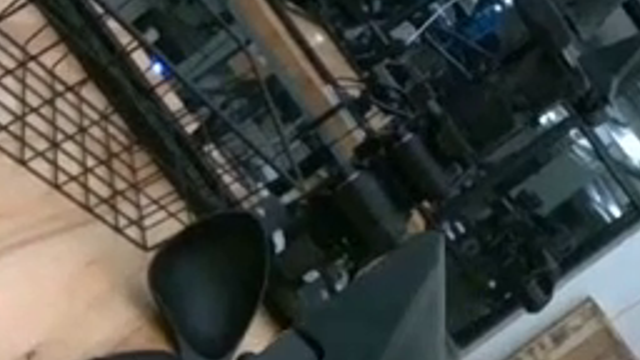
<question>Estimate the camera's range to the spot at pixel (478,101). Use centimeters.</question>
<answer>72.9 cm</answer>
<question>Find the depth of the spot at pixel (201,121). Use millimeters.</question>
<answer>916 mm</answer>
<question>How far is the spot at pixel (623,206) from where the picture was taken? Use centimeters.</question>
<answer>491.8 cm</answer>
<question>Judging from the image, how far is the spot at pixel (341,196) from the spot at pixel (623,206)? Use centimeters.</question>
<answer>459.5 cm</answer>
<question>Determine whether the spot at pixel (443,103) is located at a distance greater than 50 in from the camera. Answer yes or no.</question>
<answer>no</answer>
